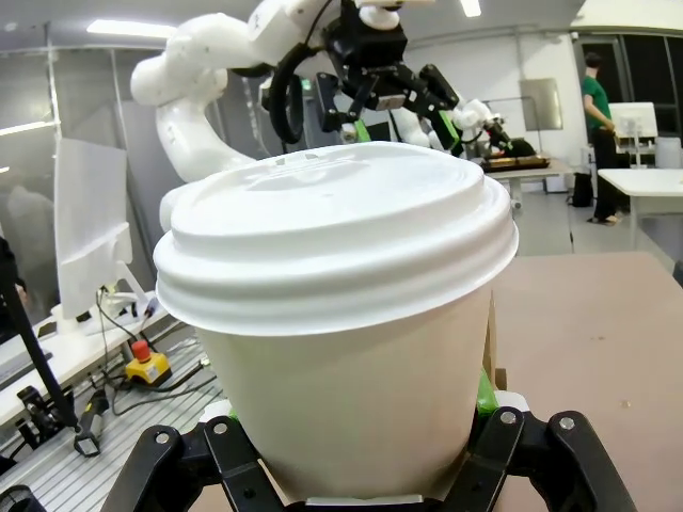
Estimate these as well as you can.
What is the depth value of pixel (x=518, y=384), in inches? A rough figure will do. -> 15 in.
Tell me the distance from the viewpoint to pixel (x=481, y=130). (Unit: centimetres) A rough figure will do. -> 194 cm.
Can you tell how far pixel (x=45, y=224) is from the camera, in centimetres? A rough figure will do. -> 207 cm.
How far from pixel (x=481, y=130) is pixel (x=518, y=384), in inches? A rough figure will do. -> 74 in.
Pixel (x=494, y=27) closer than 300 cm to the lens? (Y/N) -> N.
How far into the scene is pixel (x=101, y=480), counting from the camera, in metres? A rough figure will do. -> 0.48 m.
